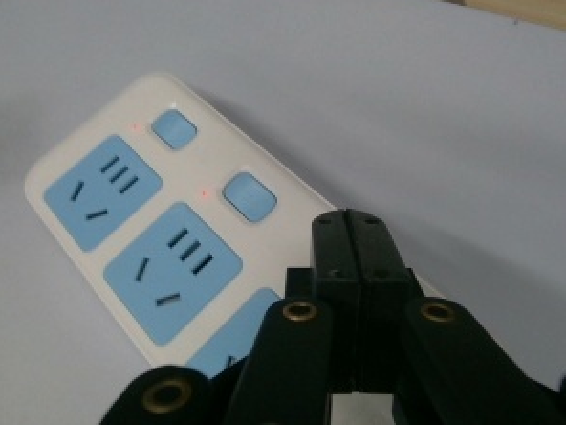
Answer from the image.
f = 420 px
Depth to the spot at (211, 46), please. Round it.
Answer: Roughly 20 centimetres
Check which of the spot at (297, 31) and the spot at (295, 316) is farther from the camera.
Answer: The spot at (297, 31)
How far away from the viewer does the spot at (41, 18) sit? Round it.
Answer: Roughly 24 centimetres
